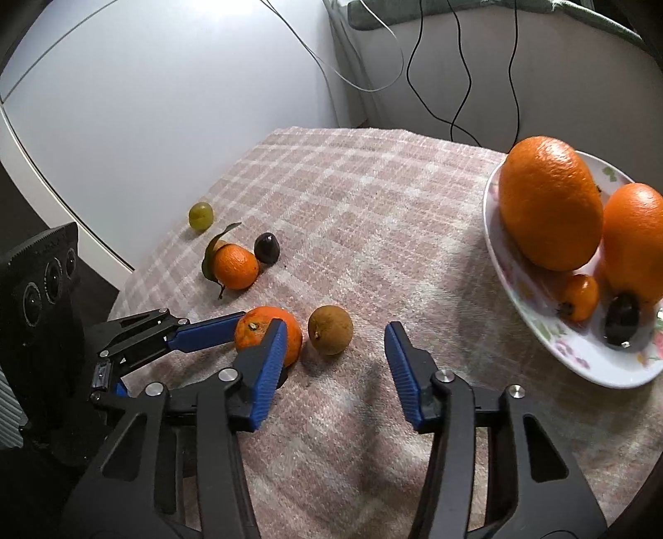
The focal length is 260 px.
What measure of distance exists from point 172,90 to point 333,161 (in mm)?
285

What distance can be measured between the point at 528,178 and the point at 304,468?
18.1 centimetres

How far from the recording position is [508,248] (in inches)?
4.34

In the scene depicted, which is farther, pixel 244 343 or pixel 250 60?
pixel 250 60

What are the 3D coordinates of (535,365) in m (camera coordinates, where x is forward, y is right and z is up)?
(0.095, 0.107, -0.055)

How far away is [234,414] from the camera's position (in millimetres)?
63

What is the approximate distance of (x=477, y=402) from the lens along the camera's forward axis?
6.4 centimetres

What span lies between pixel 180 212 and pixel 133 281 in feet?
0.447

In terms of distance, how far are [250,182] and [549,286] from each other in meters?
0.324

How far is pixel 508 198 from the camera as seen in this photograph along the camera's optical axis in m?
0.102

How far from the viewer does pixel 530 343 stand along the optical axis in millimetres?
103

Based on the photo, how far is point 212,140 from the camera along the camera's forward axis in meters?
0.351

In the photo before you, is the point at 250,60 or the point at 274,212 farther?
the point at 250,60

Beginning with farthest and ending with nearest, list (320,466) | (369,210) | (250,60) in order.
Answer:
(250,60)
(369,210)
(320,466)

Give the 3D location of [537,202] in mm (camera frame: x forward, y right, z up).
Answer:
(84, 91, 27)

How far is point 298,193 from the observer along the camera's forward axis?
25.2 cm

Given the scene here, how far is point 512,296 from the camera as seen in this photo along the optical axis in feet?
0.301

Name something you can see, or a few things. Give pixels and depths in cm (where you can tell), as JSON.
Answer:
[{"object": "small kumquat", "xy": [578, 303]}, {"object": "shallow flowered plate", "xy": [580, 357]}, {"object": "rough brown longan", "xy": [330, 330], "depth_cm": 12.9}]
